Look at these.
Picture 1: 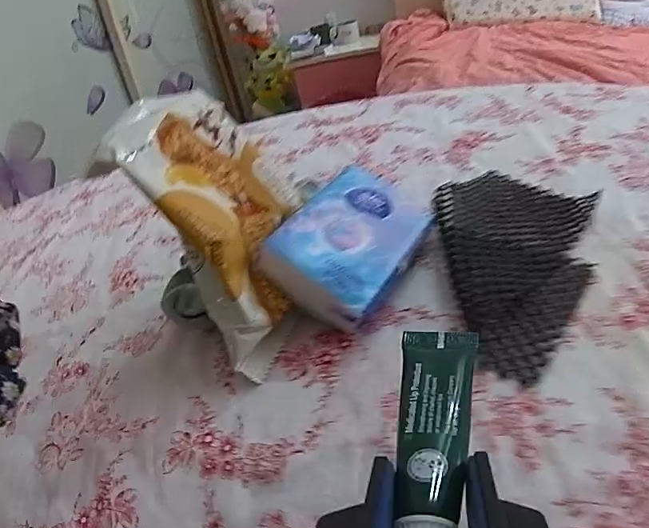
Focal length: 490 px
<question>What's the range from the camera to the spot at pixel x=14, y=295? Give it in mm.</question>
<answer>358 mm</answer>
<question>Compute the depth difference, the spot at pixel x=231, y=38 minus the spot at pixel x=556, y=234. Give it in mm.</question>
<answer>2016 mm</answer>
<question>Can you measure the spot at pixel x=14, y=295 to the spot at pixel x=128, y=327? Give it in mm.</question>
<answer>184 mm</answer>
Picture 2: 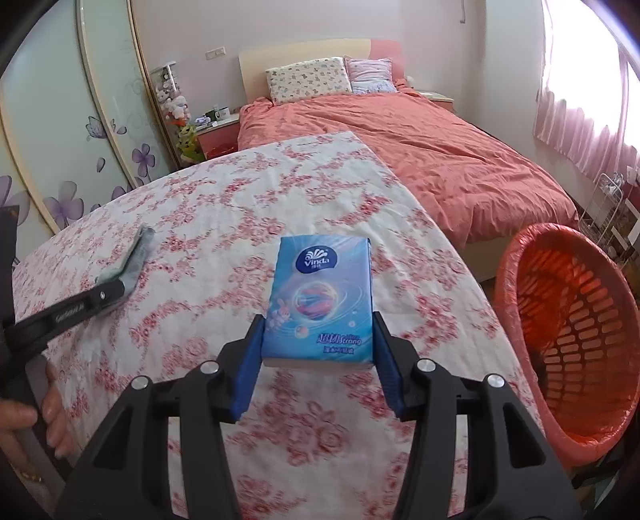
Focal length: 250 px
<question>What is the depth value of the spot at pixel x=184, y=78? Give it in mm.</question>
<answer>1526 mm</answer>
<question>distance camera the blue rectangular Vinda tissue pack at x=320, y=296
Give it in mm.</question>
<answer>116 mm</answer>
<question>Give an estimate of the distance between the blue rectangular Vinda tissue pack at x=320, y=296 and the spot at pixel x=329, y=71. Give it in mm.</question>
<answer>2204 mm</answer>
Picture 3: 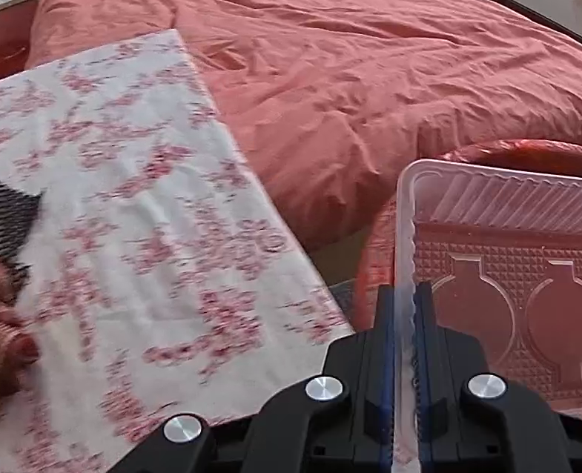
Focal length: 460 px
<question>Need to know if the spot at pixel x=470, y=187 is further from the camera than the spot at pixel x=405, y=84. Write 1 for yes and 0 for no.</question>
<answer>0</answer>
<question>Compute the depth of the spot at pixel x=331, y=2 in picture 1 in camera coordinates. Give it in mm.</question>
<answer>2191 mm</answer>
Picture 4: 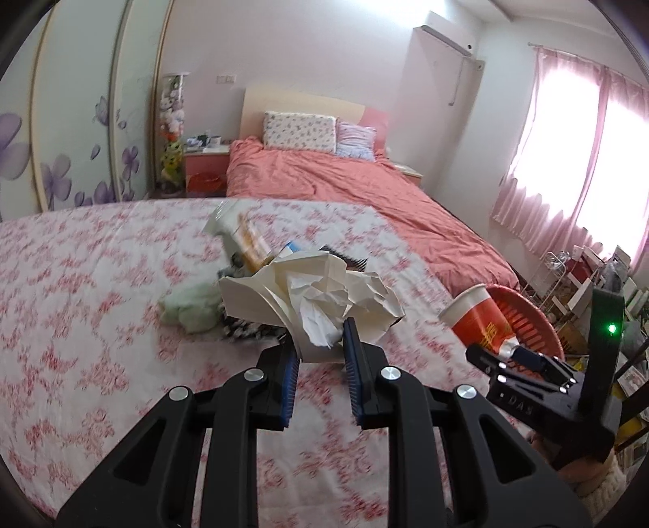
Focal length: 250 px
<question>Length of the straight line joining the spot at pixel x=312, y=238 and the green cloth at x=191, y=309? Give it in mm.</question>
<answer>258 mm</answer>
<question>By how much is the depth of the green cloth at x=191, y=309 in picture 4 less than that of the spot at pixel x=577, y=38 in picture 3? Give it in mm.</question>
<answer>1876 mm</answer>
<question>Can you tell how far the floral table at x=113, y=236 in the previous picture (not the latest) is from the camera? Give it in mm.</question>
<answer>252 mm</answer>
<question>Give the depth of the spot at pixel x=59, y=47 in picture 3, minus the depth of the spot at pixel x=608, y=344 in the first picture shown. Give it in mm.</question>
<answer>914 mm</answer>
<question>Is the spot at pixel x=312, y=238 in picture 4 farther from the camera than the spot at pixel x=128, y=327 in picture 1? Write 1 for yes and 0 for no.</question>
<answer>1</answer>
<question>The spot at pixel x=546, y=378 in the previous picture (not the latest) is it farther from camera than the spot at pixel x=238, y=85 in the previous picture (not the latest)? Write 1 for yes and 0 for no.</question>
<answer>0</answer>
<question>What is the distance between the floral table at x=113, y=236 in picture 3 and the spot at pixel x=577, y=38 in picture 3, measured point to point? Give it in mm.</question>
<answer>2781 mm</answer>
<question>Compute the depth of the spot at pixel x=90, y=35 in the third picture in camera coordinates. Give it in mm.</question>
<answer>1092 mm</answer>
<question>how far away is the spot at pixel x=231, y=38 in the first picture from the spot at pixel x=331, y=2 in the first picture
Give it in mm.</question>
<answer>505 mm</answer>
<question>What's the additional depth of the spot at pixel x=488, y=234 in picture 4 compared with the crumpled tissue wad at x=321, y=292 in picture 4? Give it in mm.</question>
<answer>2330 mm</answer>
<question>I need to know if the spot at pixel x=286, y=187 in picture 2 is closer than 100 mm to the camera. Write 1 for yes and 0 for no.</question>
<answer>0</answer>
